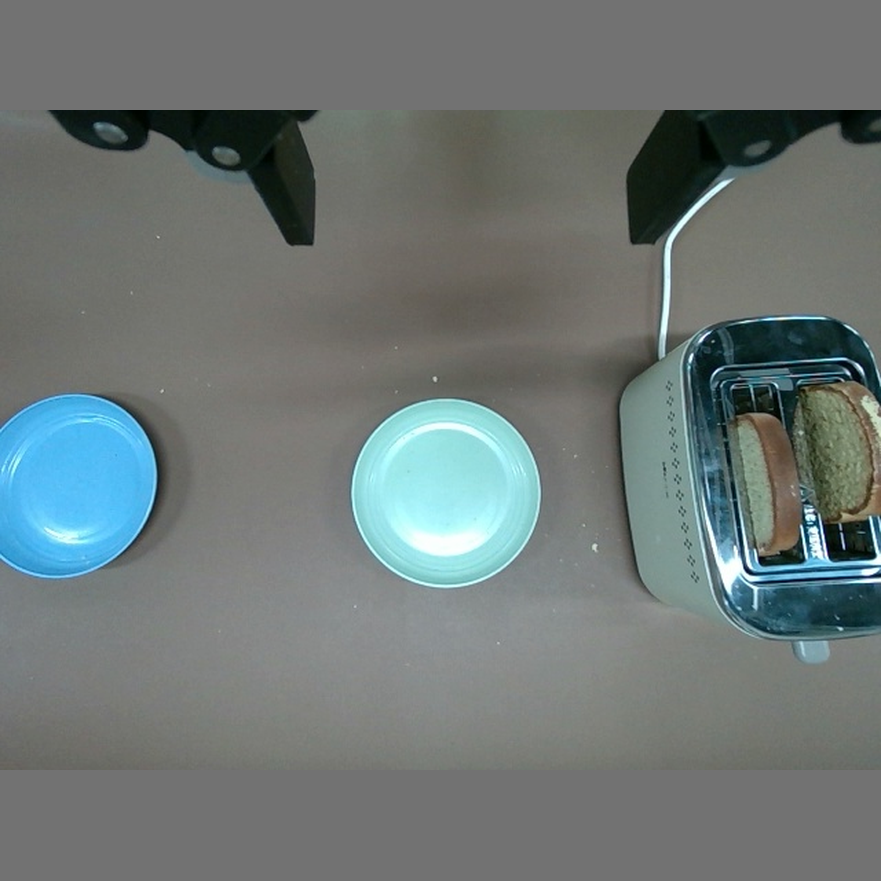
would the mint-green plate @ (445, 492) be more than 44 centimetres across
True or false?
false
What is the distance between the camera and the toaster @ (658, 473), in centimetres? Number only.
47.9
